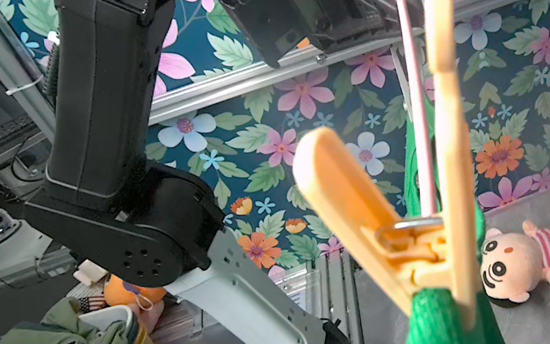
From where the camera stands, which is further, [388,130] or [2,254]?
[2,254]

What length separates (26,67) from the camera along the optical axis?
743mm

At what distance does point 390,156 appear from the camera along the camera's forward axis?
79.9 centimetres

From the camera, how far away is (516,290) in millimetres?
571

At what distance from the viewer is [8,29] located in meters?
0.73

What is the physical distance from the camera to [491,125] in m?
0.75

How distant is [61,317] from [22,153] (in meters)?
0.28

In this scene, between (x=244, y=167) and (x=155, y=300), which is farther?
(x=155, y=300)

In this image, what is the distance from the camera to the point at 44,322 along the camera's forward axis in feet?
3.06

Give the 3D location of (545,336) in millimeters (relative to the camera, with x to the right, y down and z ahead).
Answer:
(385, 228, 553)

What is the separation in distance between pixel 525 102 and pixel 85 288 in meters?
0.90

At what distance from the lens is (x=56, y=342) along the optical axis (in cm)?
88.6

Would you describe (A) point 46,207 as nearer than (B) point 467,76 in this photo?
Yes

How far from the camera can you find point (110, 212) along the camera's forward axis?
452 millimetres

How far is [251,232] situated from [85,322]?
1.009 ft

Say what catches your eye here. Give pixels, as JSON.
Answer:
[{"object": "pale yellow clothespin", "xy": [412, 251]}]

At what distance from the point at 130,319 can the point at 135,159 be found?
50.5cm

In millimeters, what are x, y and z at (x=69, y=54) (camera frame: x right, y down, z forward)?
(-133, -78, 373)
